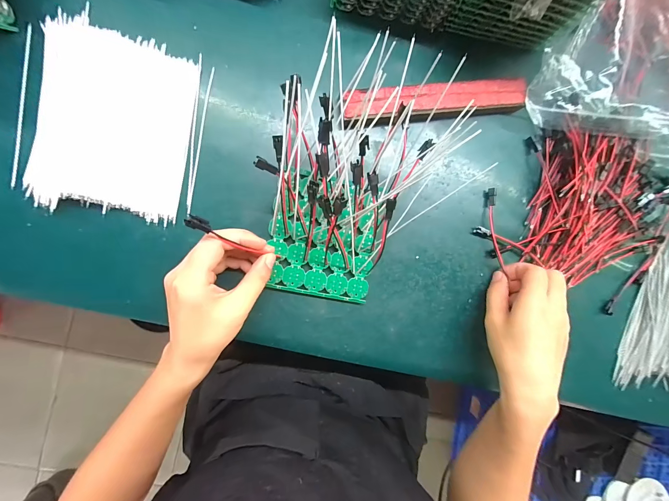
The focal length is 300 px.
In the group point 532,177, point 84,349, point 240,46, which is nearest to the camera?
point 240,46

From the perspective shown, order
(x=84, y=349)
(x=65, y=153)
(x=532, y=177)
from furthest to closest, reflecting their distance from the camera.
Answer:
(x=84, y=349) → (x=532, y=177) → (x=65, y=153)

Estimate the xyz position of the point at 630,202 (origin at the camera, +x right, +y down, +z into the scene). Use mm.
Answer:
(317, -51, 318)

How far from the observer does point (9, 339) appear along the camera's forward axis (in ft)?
3.03

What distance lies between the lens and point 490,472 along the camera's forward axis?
11.52 inches

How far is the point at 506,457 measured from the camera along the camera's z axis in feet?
0.91

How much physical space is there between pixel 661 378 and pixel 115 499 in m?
0.58

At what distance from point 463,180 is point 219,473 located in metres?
0.35

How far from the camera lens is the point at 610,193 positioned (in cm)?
30.8

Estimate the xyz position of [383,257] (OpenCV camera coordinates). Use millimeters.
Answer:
(52, 8, 314)

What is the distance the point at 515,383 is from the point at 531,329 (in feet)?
0.17

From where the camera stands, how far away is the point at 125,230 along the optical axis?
27.8 cm

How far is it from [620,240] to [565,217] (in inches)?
2.90

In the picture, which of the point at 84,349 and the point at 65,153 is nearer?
the point at 65,153

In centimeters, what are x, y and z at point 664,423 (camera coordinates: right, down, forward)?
(40.2, 21.1, 36.2)

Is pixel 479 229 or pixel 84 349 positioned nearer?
pixel 479 229

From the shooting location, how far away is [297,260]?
29.5cm

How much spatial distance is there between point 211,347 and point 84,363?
1027 millimetres

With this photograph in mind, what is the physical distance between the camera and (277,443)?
26.9 centimetres

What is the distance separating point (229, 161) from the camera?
293 mm

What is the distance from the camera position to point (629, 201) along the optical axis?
12.50 inches

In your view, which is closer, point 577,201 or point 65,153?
point 65,153

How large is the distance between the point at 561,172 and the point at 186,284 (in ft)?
1.27
